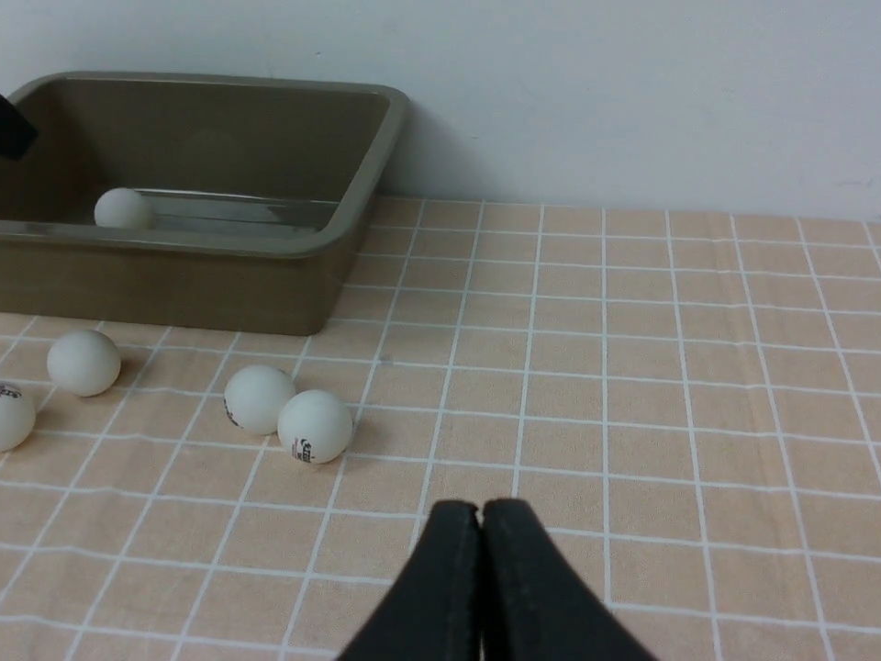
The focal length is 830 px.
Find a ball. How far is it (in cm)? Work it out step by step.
Pixel: (314, 428)
Opposite edges: (289, 453), (341, 401)
Apparent span = sqrt((341 - 289)^2 + (453 - 401)^2) = 74 px
Actual span: about 3.9 cm
Depth = focal length * actual span / apparent span = 830 * 3.9 / 74 = 43.7 cm
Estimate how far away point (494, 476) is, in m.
0.452
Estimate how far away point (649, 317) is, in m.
0.550
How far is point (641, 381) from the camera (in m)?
0.503
